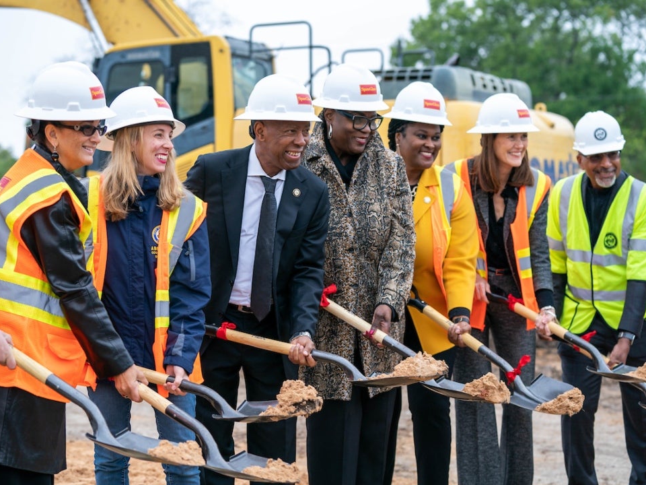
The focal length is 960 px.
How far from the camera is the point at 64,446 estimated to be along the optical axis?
3.58 meters

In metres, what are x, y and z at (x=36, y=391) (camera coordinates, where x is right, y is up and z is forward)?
(-1.03, -0.53, 3.42)

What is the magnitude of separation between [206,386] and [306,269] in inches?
27.9

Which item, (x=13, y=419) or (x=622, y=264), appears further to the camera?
(x=622, y=264)

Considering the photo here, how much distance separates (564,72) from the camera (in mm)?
33973

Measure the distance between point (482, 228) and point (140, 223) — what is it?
2.21 m

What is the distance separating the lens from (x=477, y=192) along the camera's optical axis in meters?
5.47

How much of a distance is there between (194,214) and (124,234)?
1.03 feet

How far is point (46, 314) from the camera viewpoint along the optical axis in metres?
3.49

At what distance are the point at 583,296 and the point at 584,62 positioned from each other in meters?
30.4

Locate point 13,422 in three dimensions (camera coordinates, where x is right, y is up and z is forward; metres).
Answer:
(-1.10, -0.64, 3.38)

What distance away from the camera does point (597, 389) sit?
5.57 m

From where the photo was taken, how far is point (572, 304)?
573 cm

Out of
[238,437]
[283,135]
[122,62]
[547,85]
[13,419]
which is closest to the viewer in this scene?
[13,419]

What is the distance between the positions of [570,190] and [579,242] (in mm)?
324

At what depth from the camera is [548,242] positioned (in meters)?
5.57

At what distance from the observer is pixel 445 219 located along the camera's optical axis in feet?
16.9

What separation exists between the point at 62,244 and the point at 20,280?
0.20m

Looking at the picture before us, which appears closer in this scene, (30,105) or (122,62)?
(30,105)

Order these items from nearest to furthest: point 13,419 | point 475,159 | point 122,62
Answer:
point 13,419 → point 475,159 → point 122,62

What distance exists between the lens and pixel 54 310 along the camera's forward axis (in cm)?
352

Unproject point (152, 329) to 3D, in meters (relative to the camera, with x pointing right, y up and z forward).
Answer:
(-0.71, -0.36, 3.96)

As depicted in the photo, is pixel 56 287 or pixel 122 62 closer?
pixel 56 287
